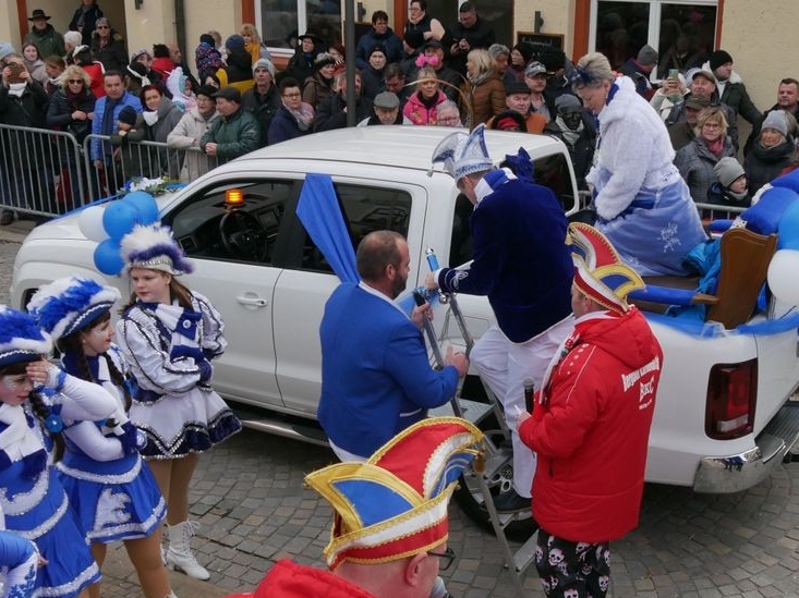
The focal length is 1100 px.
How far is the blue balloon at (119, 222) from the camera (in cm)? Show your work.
Edges: (118, 199), (118, 240)
Real size: about 21.1 cm
Apparent size = 240 - 199 = 41 px
Distance from the camera = focal length * real size / apparent size = 1100 * 21.1 / 41 = 566.1 cm
